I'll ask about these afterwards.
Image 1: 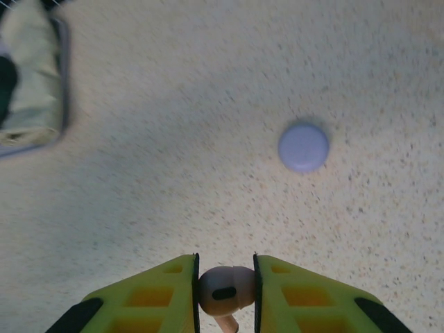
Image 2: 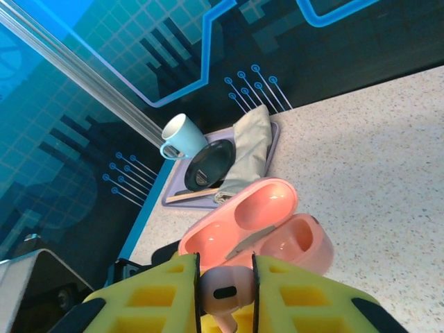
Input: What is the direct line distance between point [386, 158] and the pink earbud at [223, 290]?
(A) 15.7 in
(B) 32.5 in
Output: A
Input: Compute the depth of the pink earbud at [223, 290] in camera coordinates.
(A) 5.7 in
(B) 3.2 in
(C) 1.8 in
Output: B
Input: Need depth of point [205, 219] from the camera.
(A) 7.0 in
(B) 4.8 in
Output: B
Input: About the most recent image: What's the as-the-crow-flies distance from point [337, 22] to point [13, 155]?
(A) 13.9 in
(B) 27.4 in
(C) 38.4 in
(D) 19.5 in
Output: B
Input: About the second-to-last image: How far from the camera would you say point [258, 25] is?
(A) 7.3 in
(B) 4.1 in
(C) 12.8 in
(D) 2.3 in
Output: C
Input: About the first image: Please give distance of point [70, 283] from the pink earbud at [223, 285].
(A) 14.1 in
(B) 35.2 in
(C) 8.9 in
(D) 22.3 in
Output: A
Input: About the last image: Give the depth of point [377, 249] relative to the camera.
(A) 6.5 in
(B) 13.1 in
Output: B
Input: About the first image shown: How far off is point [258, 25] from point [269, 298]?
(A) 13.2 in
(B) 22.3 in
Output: A
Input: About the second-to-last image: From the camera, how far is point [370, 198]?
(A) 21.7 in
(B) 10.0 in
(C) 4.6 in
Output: B
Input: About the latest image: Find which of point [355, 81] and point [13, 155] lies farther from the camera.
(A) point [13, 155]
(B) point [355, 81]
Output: A
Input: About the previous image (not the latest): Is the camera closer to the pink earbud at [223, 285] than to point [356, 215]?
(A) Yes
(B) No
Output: A
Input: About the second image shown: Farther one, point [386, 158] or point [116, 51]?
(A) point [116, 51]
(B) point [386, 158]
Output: A
